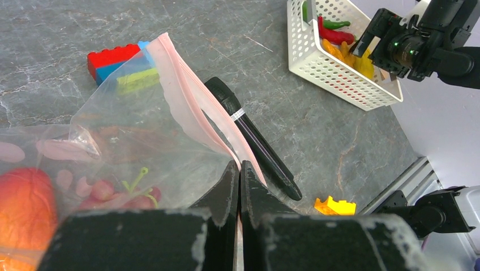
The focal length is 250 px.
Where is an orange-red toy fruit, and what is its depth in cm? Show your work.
Location: (27, 197)
Edges: (28, 167), (28, 249)
Apparent size = 249 - 167 = 82 px
Actual size ~ 8.1 cm
Distance = focal length * actual size / apparent size = 250 * 8.1 / 82 = 24.7 cm
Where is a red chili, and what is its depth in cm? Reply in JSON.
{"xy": [335, 36], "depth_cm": 56.9}
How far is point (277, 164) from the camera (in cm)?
37.5
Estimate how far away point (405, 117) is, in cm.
67.9
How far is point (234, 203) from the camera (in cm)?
8.7
